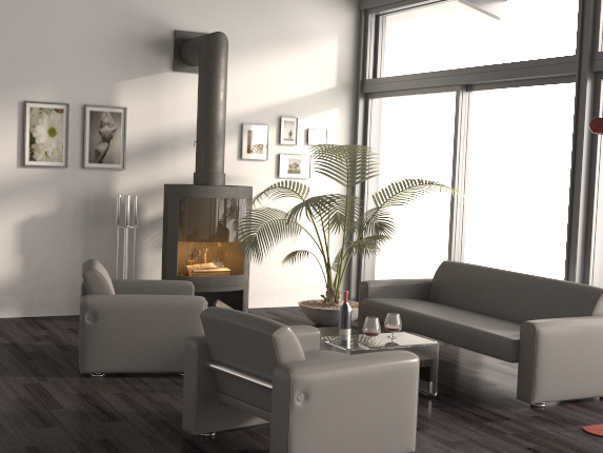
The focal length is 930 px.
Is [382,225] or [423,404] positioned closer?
[423,404]

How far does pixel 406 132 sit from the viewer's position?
10.1 meters

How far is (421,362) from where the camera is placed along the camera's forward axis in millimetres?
5967

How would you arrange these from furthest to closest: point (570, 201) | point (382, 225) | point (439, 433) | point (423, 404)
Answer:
point (382, 225), point (570, 201), point (423, 404), point (439, 433)

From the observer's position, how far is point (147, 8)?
28.3 ft

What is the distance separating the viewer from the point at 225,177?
9.13 m

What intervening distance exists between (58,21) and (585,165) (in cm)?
467

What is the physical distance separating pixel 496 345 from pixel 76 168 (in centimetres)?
429

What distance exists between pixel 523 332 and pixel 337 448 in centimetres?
195

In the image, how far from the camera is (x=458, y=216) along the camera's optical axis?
27.6 ft

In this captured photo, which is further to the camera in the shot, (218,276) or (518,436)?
(218,276)

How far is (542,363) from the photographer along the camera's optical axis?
5.82 metres

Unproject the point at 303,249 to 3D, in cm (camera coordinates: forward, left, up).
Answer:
(960, -2, -23)

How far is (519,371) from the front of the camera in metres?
5.90

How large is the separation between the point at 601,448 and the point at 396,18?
5954mm

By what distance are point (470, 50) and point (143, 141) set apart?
12.9ft

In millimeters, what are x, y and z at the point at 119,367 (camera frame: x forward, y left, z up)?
(6162, 1207, -931)

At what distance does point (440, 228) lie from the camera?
10386 millimetres

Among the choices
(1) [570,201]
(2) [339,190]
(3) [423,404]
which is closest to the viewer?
(3) [423,404]

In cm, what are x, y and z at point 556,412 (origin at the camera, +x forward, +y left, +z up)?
(578, -157, -114)

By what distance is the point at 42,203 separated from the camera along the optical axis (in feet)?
27.3

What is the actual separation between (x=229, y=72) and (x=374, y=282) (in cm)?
280

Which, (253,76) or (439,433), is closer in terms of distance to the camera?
(439,433)
